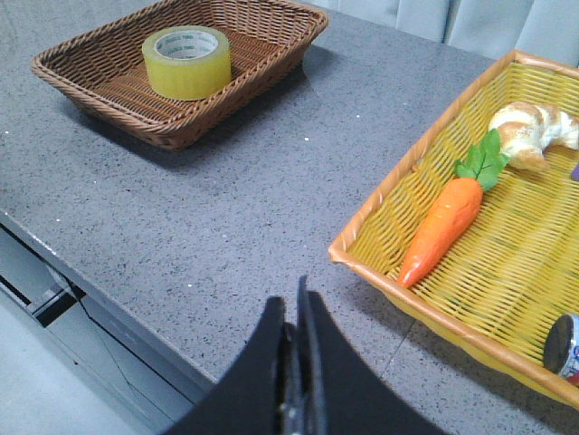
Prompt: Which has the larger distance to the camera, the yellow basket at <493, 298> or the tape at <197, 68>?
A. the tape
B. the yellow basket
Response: A. the tape

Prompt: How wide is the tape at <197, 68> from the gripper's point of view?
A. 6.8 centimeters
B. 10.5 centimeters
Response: B. 10.5 centimeters

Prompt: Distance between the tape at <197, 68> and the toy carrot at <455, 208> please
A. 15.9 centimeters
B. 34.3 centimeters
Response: B. 34.3 centimeters

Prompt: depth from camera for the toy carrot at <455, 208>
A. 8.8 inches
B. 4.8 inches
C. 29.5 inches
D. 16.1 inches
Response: D. 16.1 inches

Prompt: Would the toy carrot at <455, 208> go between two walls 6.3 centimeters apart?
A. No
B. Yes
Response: B. Yes

